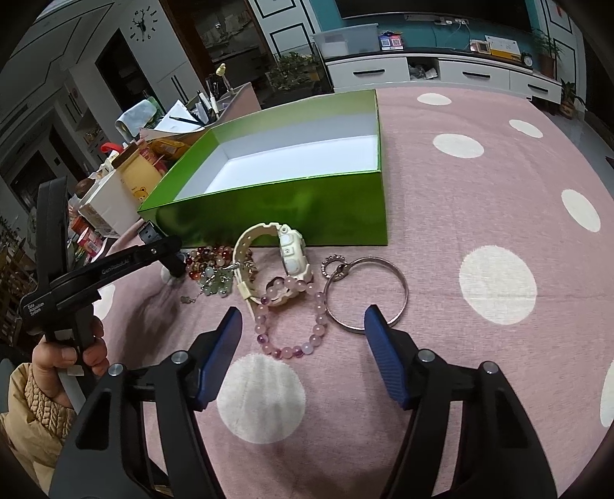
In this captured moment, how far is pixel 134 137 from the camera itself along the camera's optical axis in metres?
0.473

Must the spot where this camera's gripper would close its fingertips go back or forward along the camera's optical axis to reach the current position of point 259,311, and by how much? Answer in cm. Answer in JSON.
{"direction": "forward", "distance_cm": 3.5}

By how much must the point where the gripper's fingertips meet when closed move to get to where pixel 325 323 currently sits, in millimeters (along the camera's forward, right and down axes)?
(35, 15, 17)

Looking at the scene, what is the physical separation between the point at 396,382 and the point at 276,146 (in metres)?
0.367

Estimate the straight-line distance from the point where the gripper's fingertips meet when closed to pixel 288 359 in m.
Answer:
0.051

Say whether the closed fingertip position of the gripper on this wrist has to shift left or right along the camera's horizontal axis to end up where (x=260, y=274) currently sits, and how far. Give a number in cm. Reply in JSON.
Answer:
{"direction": "left", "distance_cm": 4.1}

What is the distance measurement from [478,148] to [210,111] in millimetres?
501

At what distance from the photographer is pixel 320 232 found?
194 millimetres

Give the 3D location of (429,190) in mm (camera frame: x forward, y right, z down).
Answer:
(210, 128, -60)

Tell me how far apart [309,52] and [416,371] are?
2241 mm

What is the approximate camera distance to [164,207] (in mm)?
214

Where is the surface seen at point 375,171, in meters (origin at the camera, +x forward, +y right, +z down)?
(0.134, 0.044, -0.048)

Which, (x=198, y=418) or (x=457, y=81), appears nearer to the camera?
(x=198, y=418)

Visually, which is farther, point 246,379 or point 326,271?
point 326,271

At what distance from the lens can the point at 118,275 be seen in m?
0.139

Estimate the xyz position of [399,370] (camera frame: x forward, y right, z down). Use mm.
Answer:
(67, 32, 40)

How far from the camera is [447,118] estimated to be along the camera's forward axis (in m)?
0.290

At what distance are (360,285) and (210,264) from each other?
151 millimetres

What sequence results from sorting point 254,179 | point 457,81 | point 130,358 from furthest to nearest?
1. point 457,81
2. point 254,179
3. point 130,358

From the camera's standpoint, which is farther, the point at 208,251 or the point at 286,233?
the point at 208,251

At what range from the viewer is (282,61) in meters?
1.472

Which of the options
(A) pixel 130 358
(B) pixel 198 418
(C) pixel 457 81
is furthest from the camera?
(C) pixel 457 81

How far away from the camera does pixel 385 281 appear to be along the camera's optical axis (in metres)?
0.169

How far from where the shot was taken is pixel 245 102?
1.547 feet

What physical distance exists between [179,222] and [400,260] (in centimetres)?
22.1

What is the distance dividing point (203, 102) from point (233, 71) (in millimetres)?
3018

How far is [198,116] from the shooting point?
0.456 m
